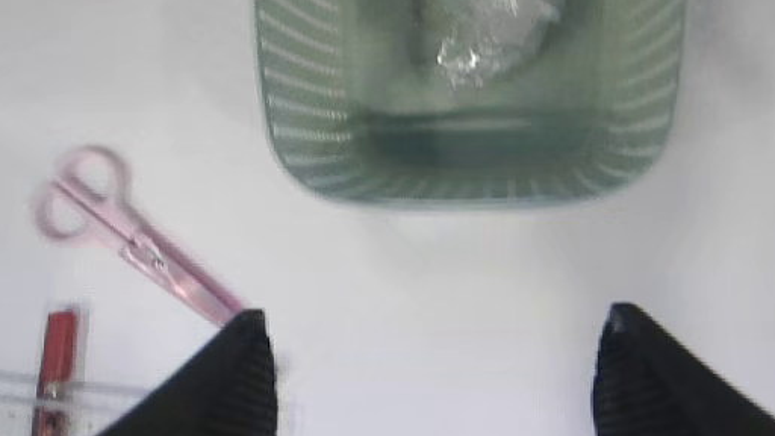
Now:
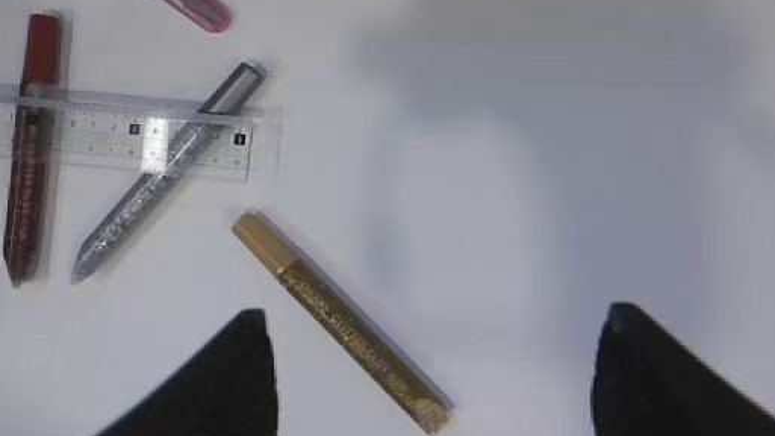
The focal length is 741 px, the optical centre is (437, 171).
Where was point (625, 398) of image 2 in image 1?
on the gripper
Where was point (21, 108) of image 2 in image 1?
[39, 410]
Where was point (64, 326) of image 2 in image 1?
out of view
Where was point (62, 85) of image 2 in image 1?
[78, 380]
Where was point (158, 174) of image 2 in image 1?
out of view
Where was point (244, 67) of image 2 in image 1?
hidden
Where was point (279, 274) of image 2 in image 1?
out of view
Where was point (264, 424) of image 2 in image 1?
on the gripper
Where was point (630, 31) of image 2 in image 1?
hidden
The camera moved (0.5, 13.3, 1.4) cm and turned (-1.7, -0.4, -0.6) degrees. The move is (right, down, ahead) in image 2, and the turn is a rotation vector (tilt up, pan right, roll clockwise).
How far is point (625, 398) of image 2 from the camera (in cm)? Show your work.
In image 1: it moves with the camera, so can't triangulate
Depth ≈ 10.2 cm
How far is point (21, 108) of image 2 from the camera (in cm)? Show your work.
In image 1: (39, 410)
Lens distortion: small
Without the rotation = (39, 410) rotated by (1.7, 0.4, 0.6) degrees = (47, 381)
Parallax in y = 381 − 108 = 273 px
Pixels from centre = 381 − 171 = 210 px
Depth = (focal length × move down − pixels from centre × move ahead) / parallax = (741 × 13.3 − 210 × 1.4) / 273 = (9855.3 − 294) / 273 = 9561.3 / 273 = 35.0 cm
